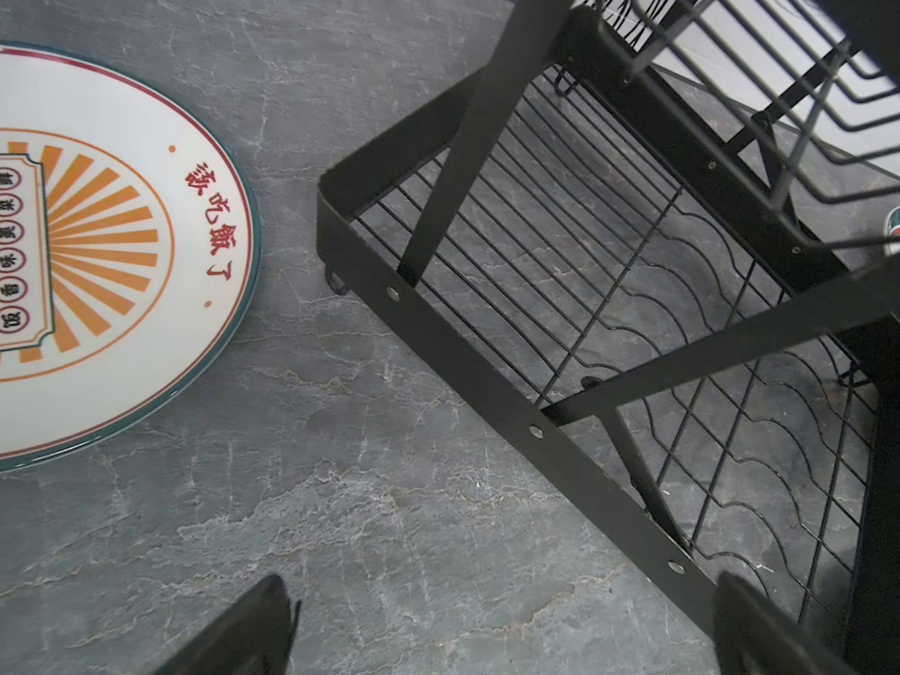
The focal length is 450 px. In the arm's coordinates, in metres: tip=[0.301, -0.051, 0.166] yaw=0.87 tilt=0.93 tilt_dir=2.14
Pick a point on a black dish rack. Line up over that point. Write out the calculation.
Black dish rack: pixel (565, 229)
Going straight down, the gripper lands at: (382, 568)
Offset right in the picture ≈ 0.115 m
Offset up in the picture ≈ 0.219 m
Picture right, in the arm's axes = (cos(yaw), sin(yaw)) = (cos(0.87), sin(0.87)) = (0.645, 0.764)
Picture up, in the arm's axes = (-sin(yaw), cos(yaw)) = (-0.764, 0.645)
Move = offset right * picture right + offset up * picture up = 0.115 * (0.645, 0.764) + 0.219 * (-0.764, 0.645) = (-0.093, 0.229) m
Target = tip + move = (0.301, -0.051) + (-0.093, 0.229) = (0.208, 0.178) m
Length of the move = sqrt((-0.093)^2 + 0.229^2) = 0.247 m
Lined up to begin with (within 0.02 m)? 0.247 >= 0.02, so no
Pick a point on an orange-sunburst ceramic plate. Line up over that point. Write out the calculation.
Orange-sunburst ceramic plate: pixel (60, 229)
Going straight down, the gripper lands at: (382, 568)
Offset right in the picture ≈ -0.172 m
Offset up in the picture ≈ 0.145 m
Picture right, in the arm's axes = (cos(yaw), sin(yaw)) = (cos(0.87), sin(0.87)) = (0.645, 0.764)
Picture up, in the arm's axes = (-sin(yaw), cos(yaw)) = (-0.764, 0.645)
Move = offset right * picture right + offset up * picture up = -0.172 * (0.645, 0.764) + 0.145 * (-0.764, 0.645) = (-0.222, -0.038) m
Target = tip + move = (0.301, -0.051) + (-0.222, -0.038) = (0.079, -0.089) m
Length of the move = sqrt((-0.222)^2 + (-0.038)^2) = 0.225 m
Lined up to begin with (within 0.02 m)? 0.225 >= 0.02, so no
